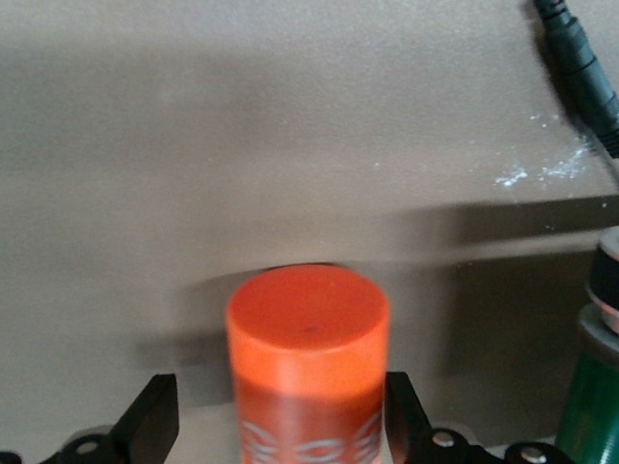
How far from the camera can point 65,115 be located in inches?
4.70

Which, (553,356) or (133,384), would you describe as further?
(553,356)

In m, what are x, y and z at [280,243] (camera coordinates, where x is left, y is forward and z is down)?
(0.009, 0.145, 0.003)

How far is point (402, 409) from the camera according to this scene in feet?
0.422

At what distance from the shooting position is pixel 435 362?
176 mm

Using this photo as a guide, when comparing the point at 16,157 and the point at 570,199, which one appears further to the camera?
the point at 570,199

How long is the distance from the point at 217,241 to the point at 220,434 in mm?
79

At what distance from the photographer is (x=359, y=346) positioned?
116mm

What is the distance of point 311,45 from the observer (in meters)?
0.123

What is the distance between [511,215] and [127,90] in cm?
12.8

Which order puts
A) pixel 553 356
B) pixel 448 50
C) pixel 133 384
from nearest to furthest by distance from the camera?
pixel 448 50
pixel 133 384
pixel 553 356

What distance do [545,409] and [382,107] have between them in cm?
15.1

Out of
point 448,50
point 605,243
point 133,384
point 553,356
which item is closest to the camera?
point 605,243

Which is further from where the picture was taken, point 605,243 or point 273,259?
point 273,259

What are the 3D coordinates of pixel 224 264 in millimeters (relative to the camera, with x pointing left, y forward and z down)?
(27, 145, 10)

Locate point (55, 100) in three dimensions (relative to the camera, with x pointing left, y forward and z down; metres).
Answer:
(0.067, 0.118, -0.035)

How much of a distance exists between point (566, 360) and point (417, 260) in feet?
0.279

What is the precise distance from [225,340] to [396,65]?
4.10 inches

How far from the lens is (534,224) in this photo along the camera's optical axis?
15.9 centimetres

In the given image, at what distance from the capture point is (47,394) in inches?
5.99

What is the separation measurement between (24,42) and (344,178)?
0.302 ft

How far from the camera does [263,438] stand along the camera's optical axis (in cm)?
12.8

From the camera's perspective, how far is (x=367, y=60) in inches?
5.01
